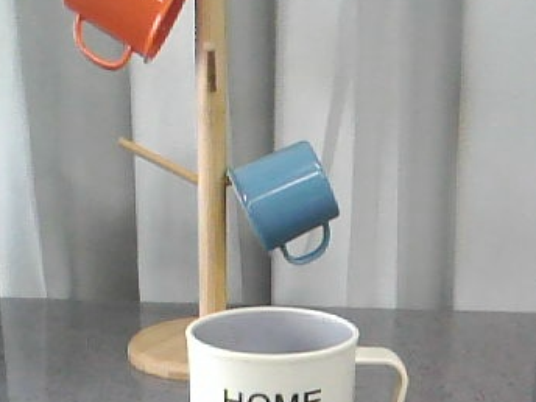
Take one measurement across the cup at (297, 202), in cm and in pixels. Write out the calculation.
Physical span ≈ 6.7 cm
Endpoints: (251, 223), (331, 188)
Span in the image = sqrt((331 - 251)^2 + (223 - 188)^2) = 87 px
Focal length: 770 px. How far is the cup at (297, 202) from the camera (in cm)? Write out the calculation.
Depth = focal length * physical span / span in the image = 770 * 6.7 / 87 = 59.3 cm
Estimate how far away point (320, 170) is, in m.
0.582
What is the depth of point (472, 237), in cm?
76.8
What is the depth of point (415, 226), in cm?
77.1
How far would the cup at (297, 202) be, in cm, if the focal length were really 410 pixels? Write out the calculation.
Depth = focal length * physical span / span in the image = 410 * 6.7 / 87 = 31.6 cm
